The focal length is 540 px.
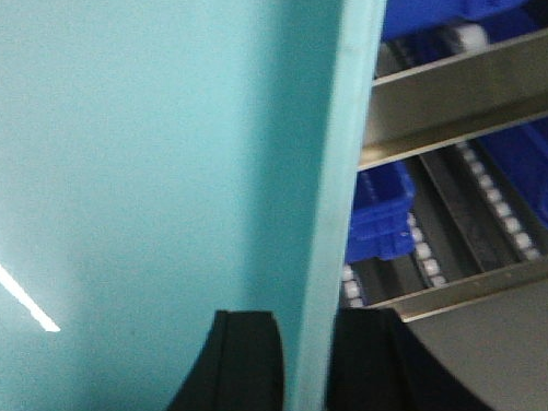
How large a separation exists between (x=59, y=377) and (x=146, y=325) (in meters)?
0.040

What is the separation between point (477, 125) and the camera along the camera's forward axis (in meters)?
0.479

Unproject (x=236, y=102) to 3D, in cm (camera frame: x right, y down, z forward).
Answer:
(-1.1, -3.2, 16.9)

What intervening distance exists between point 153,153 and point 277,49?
0.054 meters

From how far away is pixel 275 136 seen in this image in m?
0.163

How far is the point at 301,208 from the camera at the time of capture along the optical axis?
15.8cm

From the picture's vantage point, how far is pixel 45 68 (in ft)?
0.572

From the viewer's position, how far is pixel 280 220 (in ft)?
0.544

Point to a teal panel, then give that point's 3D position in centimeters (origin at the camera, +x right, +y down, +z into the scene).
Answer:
(149, 174), at (-4.1, -1.0, 18.0)

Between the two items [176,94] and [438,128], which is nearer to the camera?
[176,94]

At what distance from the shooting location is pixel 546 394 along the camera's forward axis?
103.6 cm

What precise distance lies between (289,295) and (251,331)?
63mm

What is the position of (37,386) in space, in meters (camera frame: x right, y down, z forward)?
(-0.085, 0.066, 0.203)

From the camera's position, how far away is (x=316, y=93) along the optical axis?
148 millimetres

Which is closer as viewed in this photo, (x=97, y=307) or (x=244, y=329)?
(x=244, y=329)

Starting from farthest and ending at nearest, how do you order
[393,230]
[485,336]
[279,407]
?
[485,336] > [393,230] > [279,407]

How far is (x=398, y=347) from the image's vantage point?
0.309 ft

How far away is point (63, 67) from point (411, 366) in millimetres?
142
